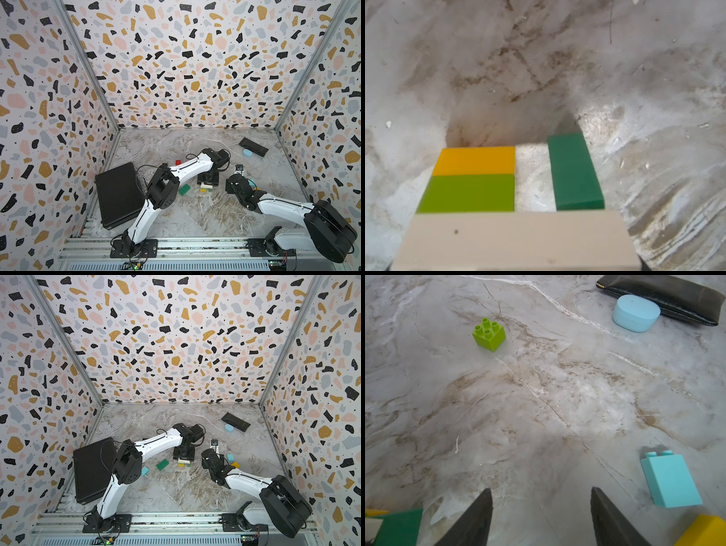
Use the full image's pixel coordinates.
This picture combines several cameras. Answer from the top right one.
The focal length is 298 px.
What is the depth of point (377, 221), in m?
0.150
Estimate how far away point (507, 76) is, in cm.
11.8
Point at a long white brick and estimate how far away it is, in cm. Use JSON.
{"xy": [511, 238], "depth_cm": 8.0}
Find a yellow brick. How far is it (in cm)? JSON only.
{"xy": [474, 159], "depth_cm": 11.6}
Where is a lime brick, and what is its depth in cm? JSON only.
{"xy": [468, 191], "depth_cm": 10.1}
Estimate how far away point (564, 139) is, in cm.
12.5
